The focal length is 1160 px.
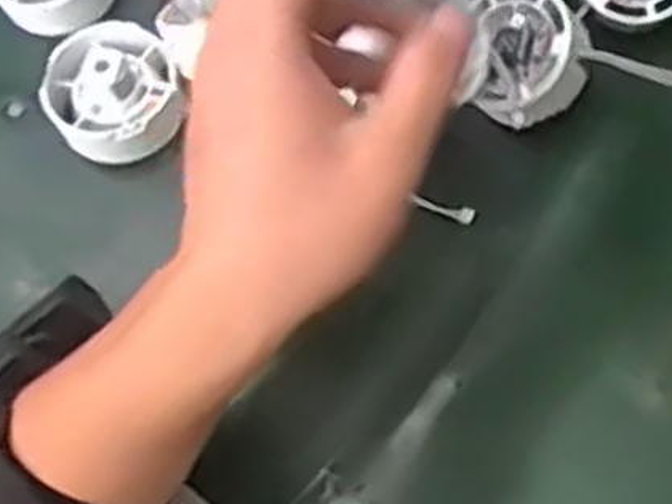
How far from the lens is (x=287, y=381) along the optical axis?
1.491 feet

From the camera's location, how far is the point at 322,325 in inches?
17.82

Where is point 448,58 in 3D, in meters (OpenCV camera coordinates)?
(0.034, -0.059, 0.351)

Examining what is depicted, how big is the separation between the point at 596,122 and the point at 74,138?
0.22 m

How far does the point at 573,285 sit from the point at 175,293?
175 mm

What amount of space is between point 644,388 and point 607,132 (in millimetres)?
116

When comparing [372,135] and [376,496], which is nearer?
[372,135]

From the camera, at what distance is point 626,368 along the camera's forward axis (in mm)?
429

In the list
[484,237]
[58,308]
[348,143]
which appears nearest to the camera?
[348,143]

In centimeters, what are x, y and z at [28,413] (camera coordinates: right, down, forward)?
(-9.7, 5.1, 38.0)

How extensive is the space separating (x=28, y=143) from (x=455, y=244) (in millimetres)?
193

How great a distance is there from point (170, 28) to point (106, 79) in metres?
0.03

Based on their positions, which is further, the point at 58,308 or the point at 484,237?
the point at 484,237

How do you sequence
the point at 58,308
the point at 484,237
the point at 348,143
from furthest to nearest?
the point at 484,237, the point at 58,308, the point at 348,143

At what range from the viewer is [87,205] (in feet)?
1.65

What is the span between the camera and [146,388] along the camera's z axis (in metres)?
0.36

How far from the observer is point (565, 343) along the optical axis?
449 mm

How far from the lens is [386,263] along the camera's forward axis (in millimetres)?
456

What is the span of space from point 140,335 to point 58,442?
0.132 ft

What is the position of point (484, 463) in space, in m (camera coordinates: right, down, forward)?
(0.055, 0.079, 0.434)

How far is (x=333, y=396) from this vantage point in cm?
44.1

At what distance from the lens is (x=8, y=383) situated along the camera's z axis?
404 mm
